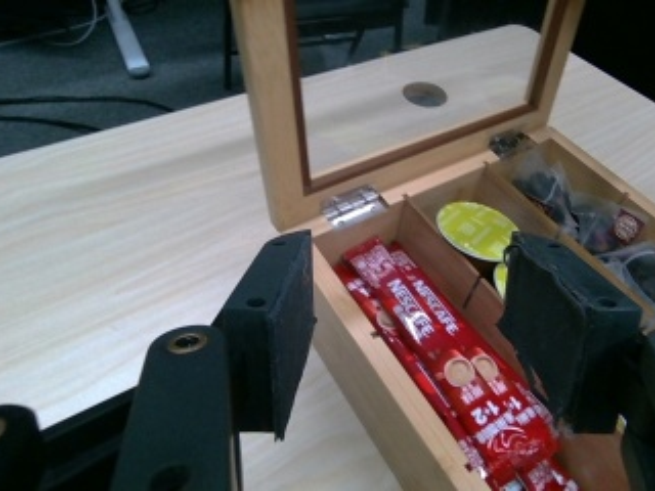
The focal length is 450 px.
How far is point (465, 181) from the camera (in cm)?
30.3
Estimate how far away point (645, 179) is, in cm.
43.5
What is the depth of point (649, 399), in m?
0.067
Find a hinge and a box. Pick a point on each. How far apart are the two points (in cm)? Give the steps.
Hinge: at (357, 203), depth ~ 26.7 cm
Box: at (402, 179), depth ~ 28.2 cm
Gap across the image ~ 3.3 cm
Depth gap = 28.2 - 26.7 = 1.5 cm
Straight-line distance = sqrt(gap across the image**2 + depth gap**2) = sqrt(3.3**2 + 1.5**2) = 3.6 cm
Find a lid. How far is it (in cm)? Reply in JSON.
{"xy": [363, 123], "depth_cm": 26.5}
